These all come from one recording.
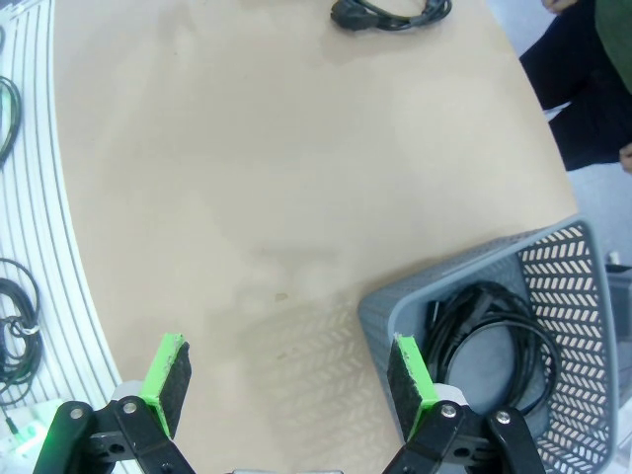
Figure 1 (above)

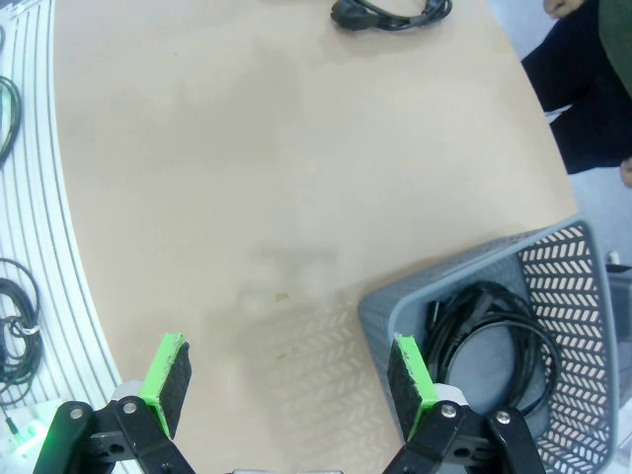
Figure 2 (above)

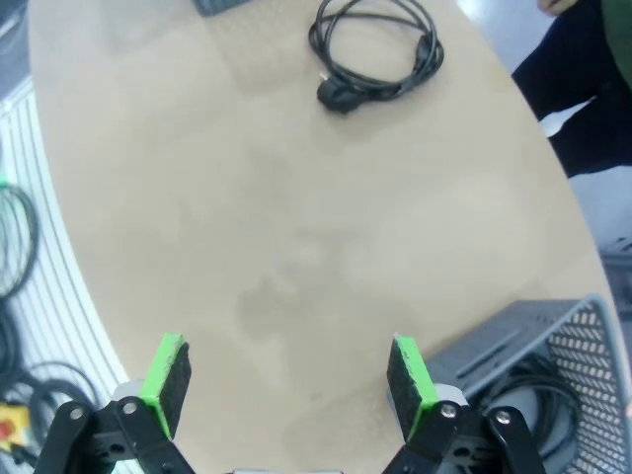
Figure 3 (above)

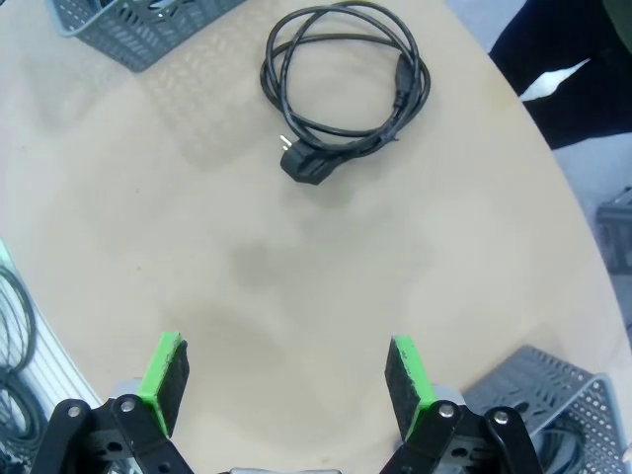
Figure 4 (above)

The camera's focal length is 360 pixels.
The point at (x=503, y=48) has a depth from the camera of 0.702 meters.
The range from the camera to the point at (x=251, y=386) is 0.350 meters.
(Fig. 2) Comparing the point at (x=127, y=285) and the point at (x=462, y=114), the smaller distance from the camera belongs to the point at (x=127, y=285).
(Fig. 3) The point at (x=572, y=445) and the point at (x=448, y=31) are 0.595 meters apart.
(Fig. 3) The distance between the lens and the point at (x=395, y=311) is 0.370 meters.
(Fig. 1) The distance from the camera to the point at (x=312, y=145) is 0.356 meters.
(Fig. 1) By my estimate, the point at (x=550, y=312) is 0.341 meters from the camera.
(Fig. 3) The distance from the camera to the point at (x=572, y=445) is 0.353 meters.
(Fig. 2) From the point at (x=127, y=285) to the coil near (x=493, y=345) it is 0.400 meters.
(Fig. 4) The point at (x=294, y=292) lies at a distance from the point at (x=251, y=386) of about 0.113 meters.
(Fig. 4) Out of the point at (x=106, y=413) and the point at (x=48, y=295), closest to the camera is the point at (x=106, y=413).
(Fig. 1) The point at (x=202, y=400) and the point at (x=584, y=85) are 0.909 meters apart.
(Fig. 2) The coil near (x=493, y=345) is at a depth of 0.365 meters.
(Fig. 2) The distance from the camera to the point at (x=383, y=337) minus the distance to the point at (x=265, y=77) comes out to -0.089 meters.
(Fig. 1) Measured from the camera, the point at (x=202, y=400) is 0.328 meters away.
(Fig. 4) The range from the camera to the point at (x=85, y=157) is 0.335 meters.
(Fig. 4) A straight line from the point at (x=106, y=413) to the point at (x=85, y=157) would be 0.344 meters long.
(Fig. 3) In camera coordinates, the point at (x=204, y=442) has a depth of 0.358 meters.
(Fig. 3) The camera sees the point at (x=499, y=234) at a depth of 0.377 meters.
